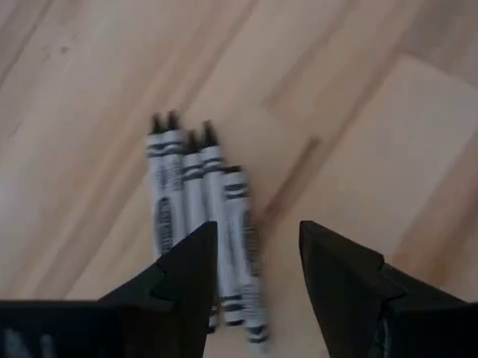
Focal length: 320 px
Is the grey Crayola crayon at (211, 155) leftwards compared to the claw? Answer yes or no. yes
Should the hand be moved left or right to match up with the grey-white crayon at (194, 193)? left
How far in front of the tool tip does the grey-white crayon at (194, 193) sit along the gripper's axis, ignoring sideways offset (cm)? 4.5 cm
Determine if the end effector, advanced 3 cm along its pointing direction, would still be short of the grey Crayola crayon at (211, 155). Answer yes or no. yes
